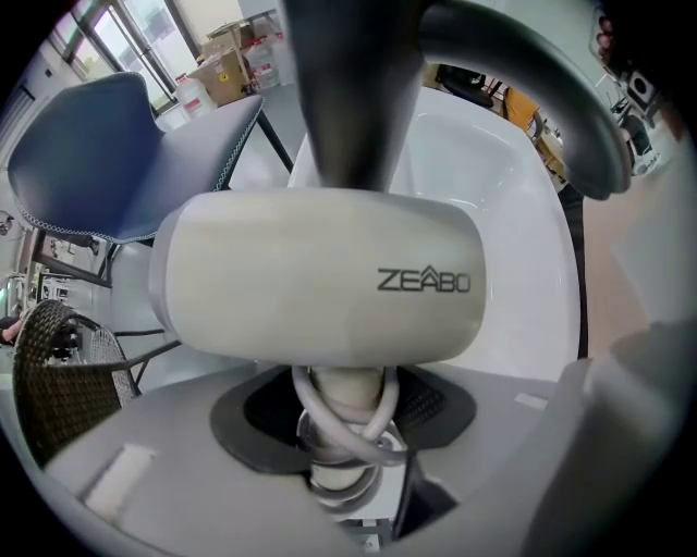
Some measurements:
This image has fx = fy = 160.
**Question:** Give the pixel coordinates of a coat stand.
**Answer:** I can't tell, because I don't see any coat stand.

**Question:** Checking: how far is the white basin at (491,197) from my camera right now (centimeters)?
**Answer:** 16.6 centimeters

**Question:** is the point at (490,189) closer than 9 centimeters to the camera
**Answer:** no

